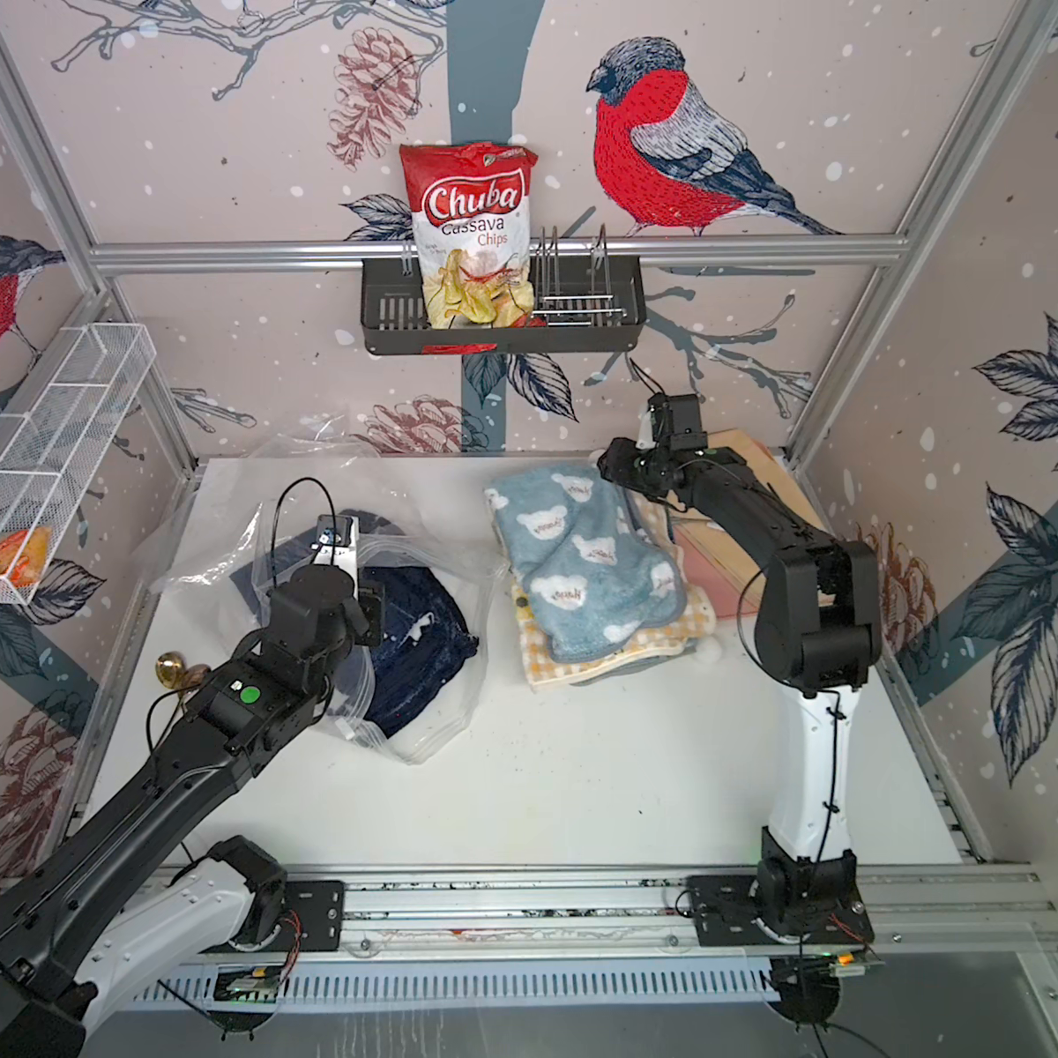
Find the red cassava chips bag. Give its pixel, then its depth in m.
(468, 200), 0.831 m
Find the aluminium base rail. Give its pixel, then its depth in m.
(874, 914), 0.747 m
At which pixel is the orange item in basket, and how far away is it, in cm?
(24, 555), 68.0 cm
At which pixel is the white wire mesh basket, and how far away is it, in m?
(0, 538), 0.714 m
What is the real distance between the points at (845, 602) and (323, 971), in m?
0.69
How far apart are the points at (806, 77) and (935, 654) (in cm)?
80.8
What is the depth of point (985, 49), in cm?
77.8
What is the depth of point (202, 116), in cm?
83.4
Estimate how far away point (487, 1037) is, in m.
0.68
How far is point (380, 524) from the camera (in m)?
1.11
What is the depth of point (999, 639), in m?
0.82
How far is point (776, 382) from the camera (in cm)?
119.5
